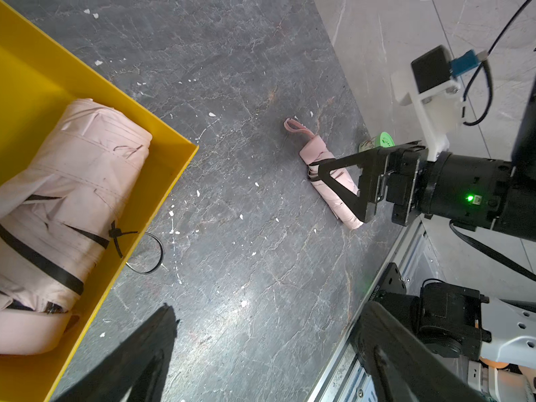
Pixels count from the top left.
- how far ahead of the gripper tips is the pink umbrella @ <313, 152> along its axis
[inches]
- 11.5 in
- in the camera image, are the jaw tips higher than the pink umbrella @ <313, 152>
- no
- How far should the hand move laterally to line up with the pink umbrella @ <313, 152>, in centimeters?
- right by 7.2 cm
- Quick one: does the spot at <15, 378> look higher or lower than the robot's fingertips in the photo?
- lower
